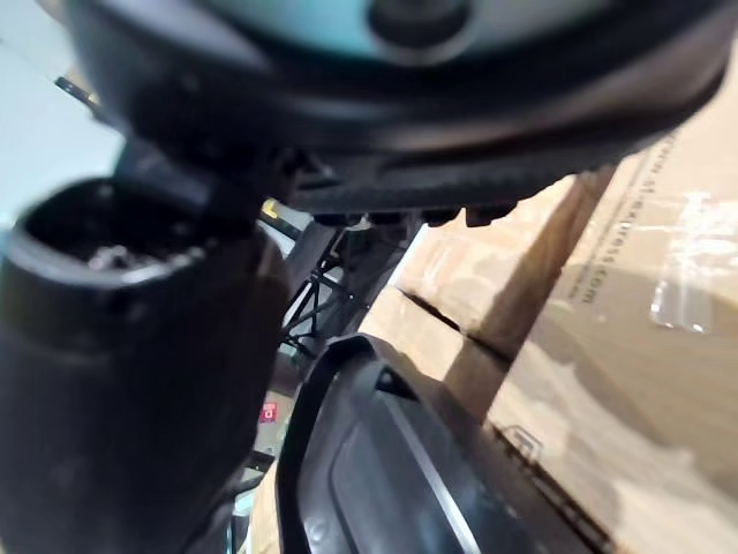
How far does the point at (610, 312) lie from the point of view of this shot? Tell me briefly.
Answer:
Estimated at 14.3 cm.
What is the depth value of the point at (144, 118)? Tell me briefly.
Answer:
4.9 cm from the camera.
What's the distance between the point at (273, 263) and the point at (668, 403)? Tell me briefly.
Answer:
My estimate is 13.2 cm.
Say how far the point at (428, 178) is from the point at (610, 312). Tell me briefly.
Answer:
Close to 12.1 cm.
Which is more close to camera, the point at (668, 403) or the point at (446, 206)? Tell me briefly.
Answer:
It's the point at (446, 206).
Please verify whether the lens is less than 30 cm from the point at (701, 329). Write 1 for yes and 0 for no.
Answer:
1
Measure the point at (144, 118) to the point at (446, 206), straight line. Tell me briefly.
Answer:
Around 5.4 cm.
